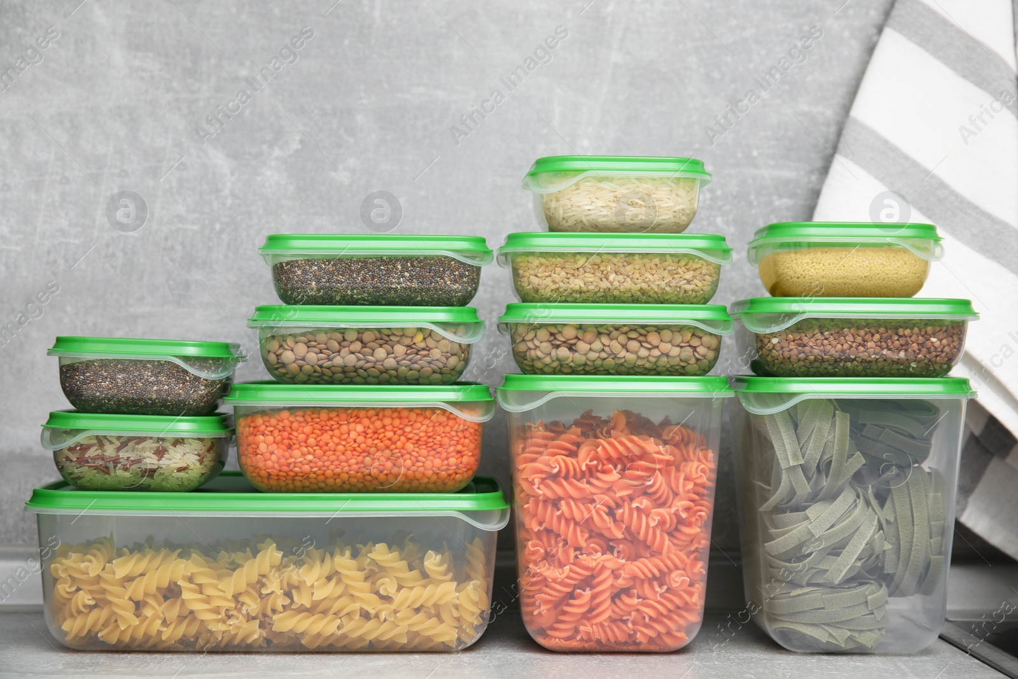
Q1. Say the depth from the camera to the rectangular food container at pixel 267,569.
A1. 669 mm

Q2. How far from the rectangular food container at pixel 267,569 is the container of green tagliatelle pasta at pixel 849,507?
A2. 346 mm

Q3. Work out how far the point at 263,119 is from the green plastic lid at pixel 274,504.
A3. 292 mm

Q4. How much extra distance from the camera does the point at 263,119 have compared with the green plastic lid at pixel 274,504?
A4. 140 mm

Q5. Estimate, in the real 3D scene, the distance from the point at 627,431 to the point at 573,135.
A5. 246 mm

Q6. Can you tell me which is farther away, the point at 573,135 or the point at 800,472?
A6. The point at 573,135

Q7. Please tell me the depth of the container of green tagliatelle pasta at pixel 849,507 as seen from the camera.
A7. 678 mm

